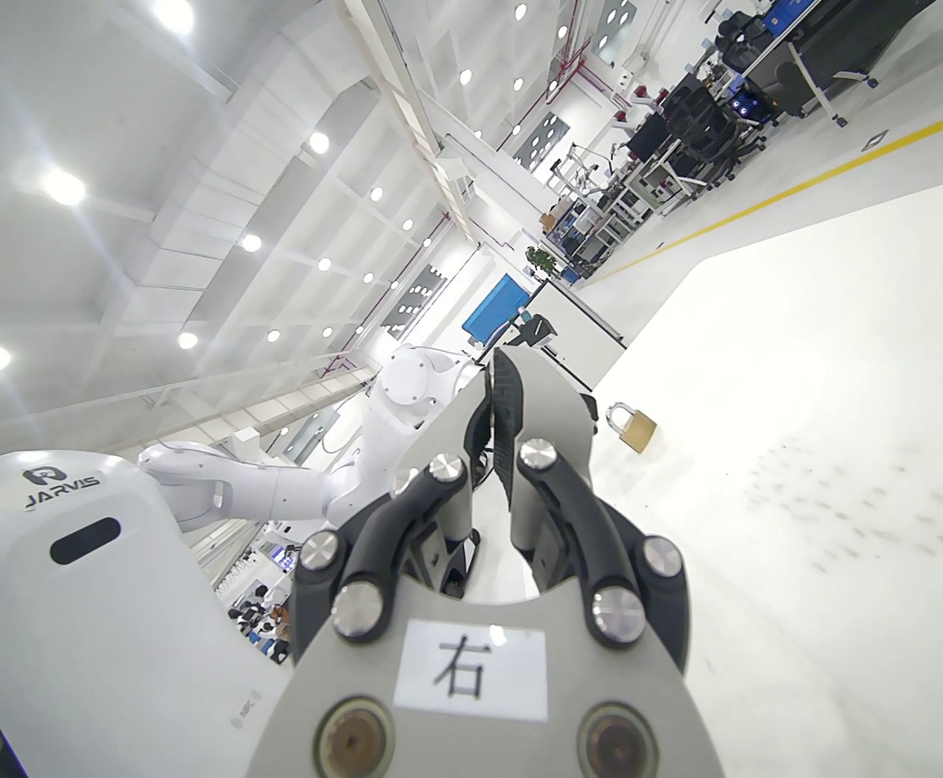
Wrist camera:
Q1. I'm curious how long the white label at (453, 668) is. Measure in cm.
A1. 2.2 centimetres.

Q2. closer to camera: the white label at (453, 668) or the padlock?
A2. The white label.

